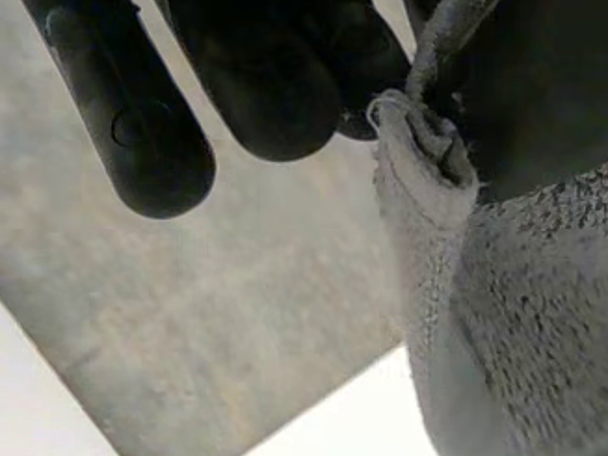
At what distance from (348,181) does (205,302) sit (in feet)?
0.486

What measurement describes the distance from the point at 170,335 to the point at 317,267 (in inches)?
4.99

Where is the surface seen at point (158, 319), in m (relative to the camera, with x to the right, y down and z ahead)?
(-0.111, 0.071, 0.587)

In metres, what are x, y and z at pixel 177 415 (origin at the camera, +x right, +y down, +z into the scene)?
(-0.099, 0.149, 0.597)

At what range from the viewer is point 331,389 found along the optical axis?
605 millimetres

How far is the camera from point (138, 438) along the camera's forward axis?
23.44 inches

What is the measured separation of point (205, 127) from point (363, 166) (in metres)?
0.128

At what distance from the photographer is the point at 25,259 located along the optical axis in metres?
0.573

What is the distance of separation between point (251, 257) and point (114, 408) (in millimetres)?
158

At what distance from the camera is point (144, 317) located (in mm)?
586

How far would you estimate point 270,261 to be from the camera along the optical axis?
0.590 meters

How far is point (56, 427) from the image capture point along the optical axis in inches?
20.45

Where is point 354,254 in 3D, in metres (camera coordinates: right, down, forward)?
(0.042, 0.021, 0.595)

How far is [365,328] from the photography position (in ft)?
1.978

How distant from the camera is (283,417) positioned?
604mm

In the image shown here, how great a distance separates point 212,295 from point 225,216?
2.47 inches

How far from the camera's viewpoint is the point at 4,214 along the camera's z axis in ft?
1.865
